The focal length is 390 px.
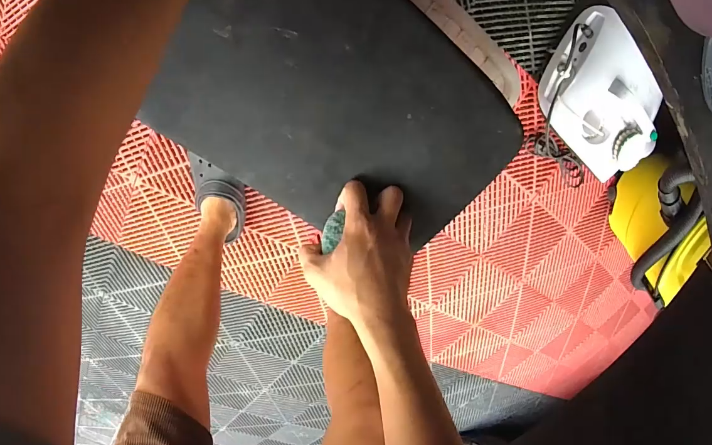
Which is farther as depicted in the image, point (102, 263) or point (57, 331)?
point (102, 263)

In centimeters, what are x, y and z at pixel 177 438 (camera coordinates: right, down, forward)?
(-18.4, 24.1, 34.1)

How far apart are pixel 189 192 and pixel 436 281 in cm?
63.4

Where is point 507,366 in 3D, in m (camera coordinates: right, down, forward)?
(0.588, 0.511, 1.284)

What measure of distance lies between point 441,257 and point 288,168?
0.65m

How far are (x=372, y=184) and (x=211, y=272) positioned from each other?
0.33 metres

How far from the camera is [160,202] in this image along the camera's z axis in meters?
0.74

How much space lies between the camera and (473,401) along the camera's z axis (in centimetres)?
141.0

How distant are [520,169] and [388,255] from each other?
0.61m

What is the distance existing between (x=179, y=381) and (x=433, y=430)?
30.1 centimetres

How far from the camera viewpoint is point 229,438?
149.7cm

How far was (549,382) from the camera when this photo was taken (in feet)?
4.79

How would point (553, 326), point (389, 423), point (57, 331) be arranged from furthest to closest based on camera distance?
point (553, 326) > point (389, 423) > point (57, 331)

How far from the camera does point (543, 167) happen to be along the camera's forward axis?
819mm

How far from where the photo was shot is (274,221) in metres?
0.83

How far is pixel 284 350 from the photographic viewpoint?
3.592 feet

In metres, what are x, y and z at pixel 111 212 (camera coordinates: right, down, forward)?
(-0.538, -0.027, 0.731)

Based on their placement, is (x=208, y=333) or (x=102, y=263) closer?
(x=208, y=333)

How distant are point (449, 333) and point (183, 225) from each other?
82.2cm

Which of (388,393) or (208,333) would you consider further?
(208,333)

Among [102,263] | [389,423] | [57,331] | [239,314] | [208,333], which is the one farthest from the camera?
[239,314]

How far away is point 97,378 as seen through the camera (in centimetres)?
115.8

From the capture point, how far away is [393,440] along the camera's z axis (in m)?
0.28
